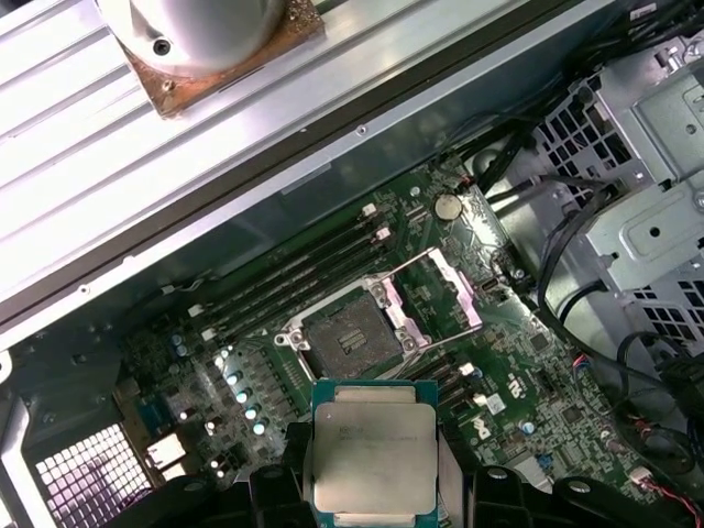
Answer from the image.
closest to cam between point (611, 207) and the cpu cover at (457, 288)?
point (611, 207)

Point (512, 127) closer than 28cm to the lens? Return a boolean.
False

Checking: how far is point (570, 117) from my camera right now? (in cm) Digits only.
29.5

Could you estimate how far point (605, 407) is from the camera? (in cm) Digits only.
32.4

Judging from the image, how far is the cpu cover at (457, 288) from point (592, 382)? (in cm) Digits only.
12.4

